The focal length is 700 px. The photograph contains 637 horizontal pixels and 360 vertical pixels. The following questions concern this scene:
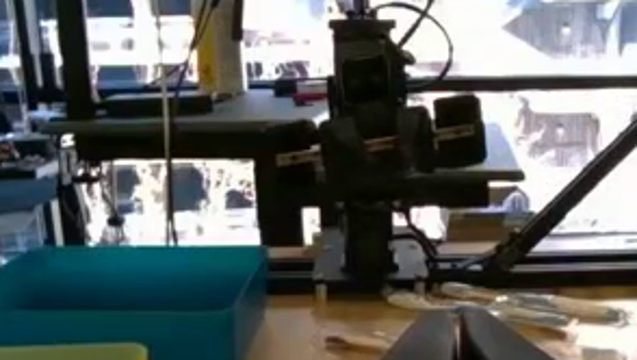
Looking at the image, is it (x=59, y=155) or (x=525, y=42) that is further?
(x=525, y=42)

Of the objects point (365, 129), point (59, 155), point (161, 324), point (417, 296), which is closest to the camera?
point (161, 324)

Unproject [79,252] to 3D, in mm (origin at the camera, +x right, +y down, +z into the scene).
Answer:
(-251, 78, 763)

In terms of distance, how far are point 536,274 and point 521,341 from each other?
2.381 ft

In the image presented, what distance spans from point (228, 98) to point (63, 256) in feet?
2.496

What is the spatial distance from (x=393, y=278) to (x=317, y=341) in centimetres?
14.9

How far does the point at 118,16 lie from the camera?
2.966m

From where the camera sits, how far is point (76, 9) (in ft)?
3.937

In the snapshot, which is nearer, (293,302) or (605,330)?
(605,330)

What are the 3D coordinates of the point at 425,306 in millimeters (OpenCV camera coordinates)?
(112, 132, 718)

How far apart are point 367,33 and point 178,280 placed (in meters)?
0.322

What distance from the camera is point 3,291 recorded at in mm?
694

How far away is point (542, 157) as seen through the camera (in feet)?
10.269

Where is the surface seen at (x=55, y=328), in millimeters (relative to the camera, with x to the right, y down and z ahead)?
(-209, 120, 577)

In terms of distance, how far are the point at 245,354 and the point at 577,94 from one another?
2784mm

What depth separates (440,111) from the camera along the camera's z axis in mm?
614

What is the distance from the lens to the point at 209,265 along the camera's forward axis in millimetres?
745

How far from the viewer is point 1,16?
10.322 ft

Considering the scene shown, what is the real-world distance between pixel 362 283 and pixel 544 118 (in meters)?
2.551

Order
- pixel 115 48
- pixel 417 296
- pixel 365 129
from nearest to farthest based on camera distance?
pixel 365 129
pixel 417 296
pixel 115 48

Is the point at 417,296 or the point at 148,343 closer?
the point at 148,343

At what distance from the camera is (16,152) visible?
2380 millimetres

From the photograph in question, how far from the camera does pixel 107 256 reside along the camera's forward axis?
760 millimetres
